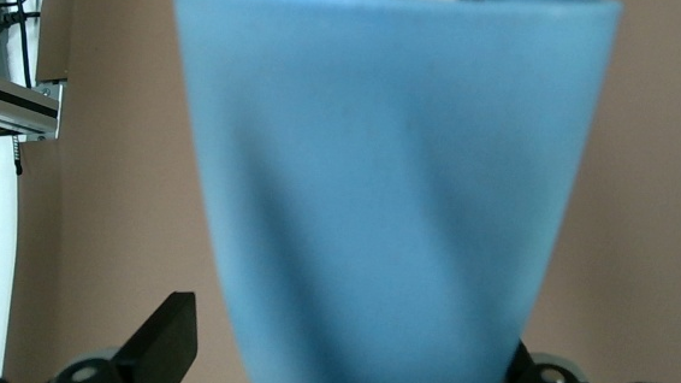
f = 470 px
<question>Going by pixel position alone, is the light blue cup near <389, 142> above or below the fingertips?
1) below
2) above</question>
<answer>2</answer>
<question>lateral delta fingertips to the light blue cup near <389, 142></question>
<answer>right 1.6 centimetres</answer>
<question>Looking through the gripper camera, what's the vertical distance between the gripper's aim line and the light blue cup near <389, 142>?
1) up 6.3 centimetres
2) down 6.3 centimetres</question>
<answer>1</answer>
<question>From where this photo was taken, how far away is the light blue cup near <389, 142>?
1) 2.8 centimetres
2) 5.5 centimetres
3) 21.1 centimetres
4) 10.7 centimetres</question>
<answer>4</answer>
